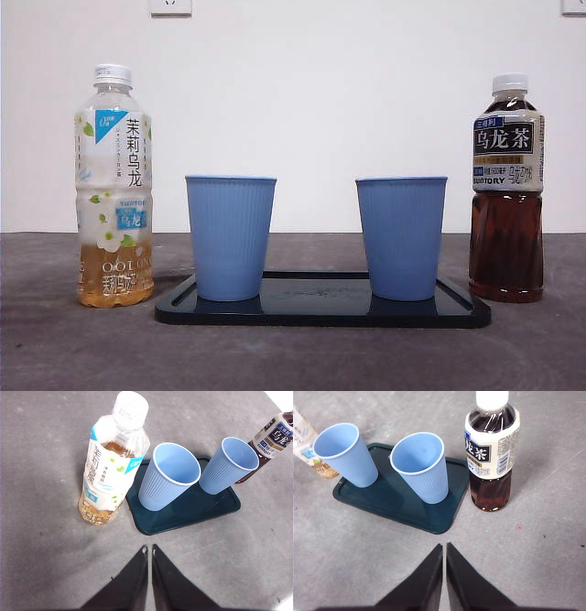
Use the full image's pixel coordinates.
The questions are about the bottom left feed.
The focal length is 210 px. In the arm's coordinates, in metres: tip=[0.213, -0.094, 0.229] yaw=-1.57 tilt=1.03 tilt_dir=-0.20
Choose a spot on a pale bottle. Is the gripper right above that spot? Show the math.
Pale bottle: pixel (111, 464)
Spot straight below the gripper: (103, 610)
Gap right in the picture ≈ -0.029 m, ignoring height (the point only appears right of the landing spot because of the viewpoint)
Gap up in the picture ≈ 0.108 m
Picture right, in the arm's axes = (cos(yaw), sin(yaw)) = (cos(-1.57), sin(-1.57)) = (0.001, -1.000)
Picture up, in the arm's axes = (-sin(yaw), cos(yaw)) = (1.000, 0.001)
Move = gap right × picture right + gap up × picture up = -0.029 × (0.001, -1.000) + 0.108 × (1.000, 0.001) = (0.108, 0.029) m
Goal = tip + move = (0.213, -0.094) + (0.108, 0.029) = (0.321, -0.065) m
Distance to move = √(0.108² + 0.029²) = 0.112 m
Lined up (within 0.02 m)? 0.112 ≥ 0.02, so no
